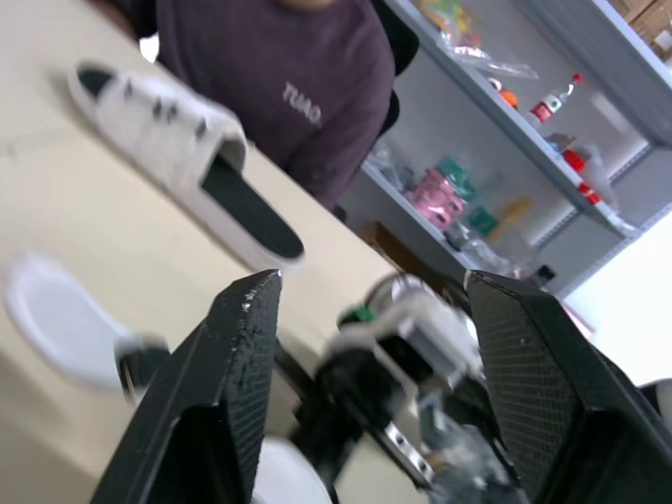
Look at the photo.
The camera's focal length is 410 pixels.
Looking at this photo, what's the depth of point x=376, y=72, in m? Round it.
0.70 metres.
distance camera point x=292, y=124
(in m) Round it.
0.73 metres.
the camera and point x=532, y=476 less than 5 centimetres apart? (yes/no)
No.
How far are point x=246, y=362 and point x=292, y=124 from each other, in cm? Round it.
70 centimetres.
